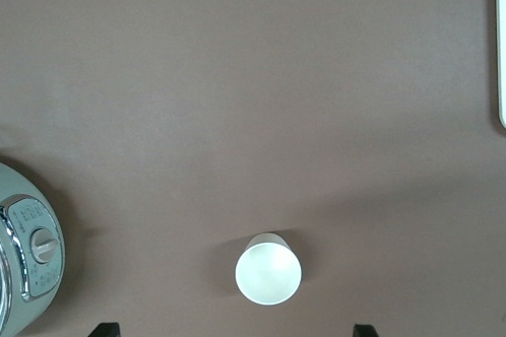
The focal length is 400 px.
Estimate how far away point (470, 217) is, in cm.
53.5
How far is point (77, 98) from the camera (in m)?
0.505
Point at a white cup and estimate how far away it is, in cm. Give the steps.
Position in the image: (268, 269)
Edges: (250, 300), (287, 245)
Size in pixels = √((287 - 250)² + (300 - 245)²) = 66 px
Physical size ≈ 7.7 cm
Distance = focal length × physical size / size in pixels = 400 × 7.7 / 66 = 46.7 cm
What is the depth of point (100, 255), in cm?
54.1
